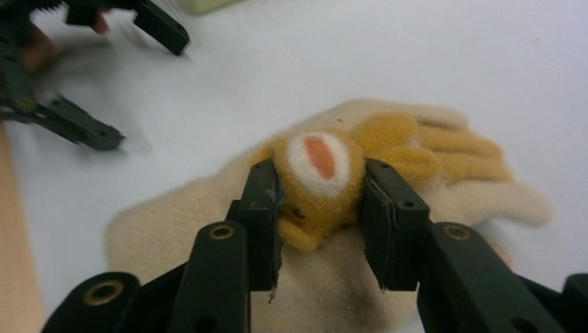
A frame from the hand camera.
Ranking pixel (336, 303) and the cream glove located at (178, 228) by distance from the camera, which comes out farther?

The cream glove located at (178, 228).

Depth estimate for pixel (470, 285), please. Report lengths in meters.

Roughly 0.053 meters.

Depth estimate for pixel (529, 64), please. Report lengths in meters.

Roughly 0.226 meters.

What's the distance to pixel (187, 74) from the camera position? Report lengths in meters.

Roughly 0.225 meters.

